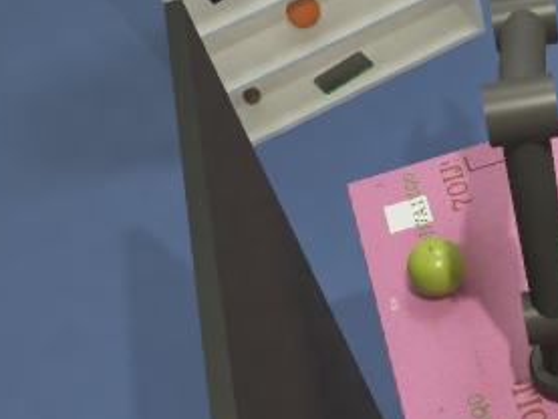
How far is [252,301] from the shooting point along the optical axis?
1.039 m

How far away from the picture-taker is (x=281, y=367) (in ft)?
3.537

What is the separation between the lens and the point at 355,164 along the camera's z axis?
2.419 m

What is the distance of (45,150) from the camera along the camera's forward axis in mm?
2738
